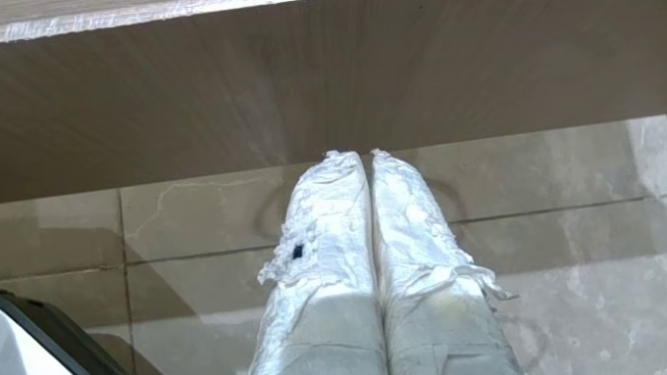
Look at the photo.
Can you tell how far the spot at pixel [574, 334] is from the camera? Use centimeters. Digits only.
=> 62.3
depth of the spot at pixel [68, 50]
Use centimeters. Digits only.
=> 21.0
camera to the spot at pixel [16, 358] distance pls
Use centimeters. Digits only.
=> 39.9
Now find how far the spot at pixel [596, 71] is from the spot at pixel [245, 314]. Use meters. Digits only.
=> 0.411
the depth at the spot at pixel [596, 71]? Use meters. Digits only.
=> 0.323
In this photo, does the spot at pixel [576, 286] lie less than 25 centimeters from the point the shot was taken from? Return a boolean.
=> false
